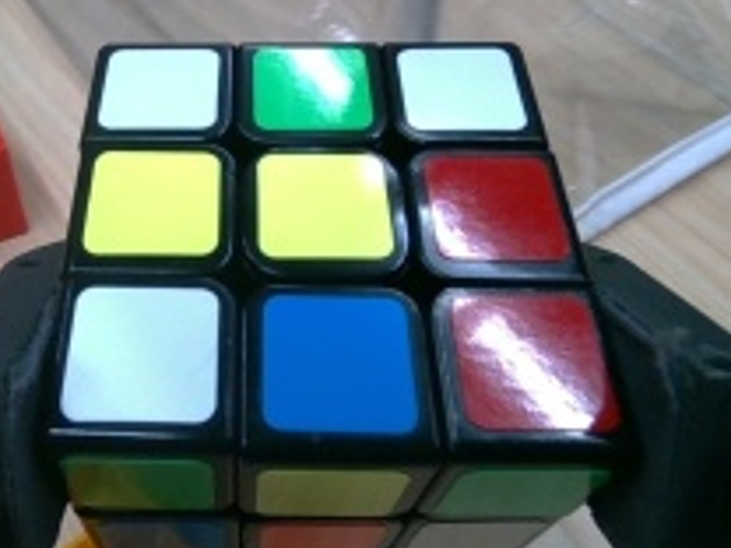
lens-to-scrambled puzzle cube at (328,303) distance ... 8.0 centimetres
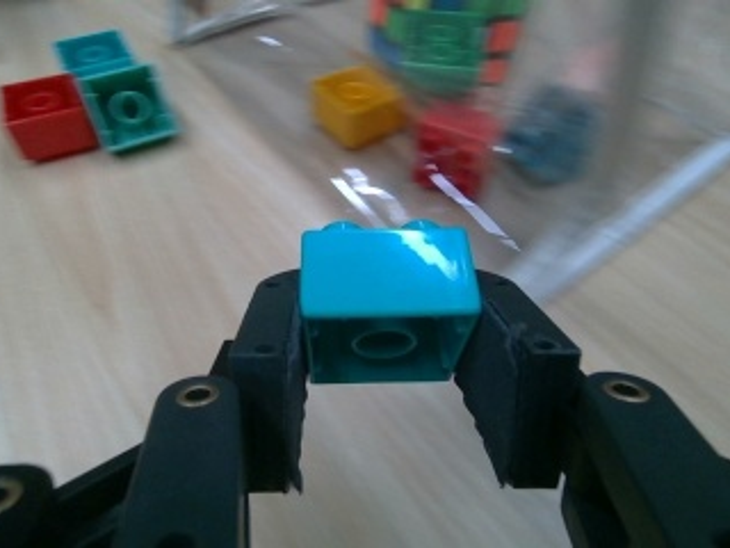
lens-to-yellow brick at (354,106) distance ... 22.4 centimetres
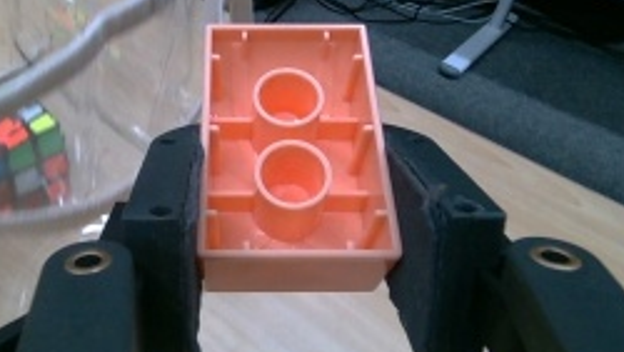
lens-to-spot at pixel (1,345) distance ... 6.2 centimetres
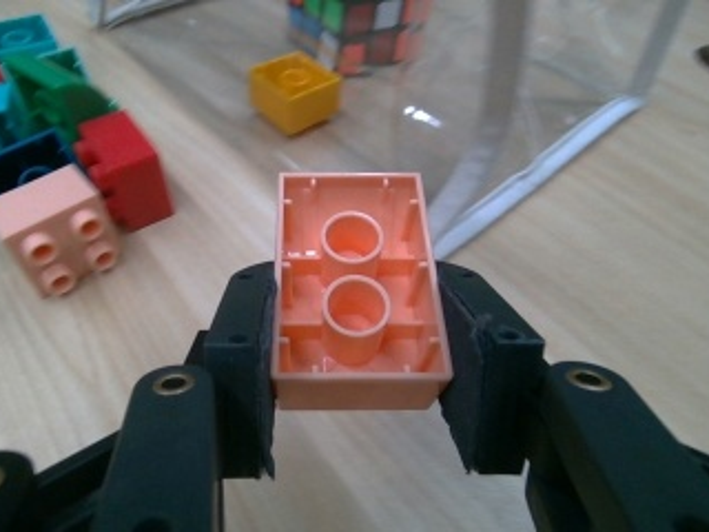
lens-to-spot at pixel (149,94) distance ... 23.6 centimetres
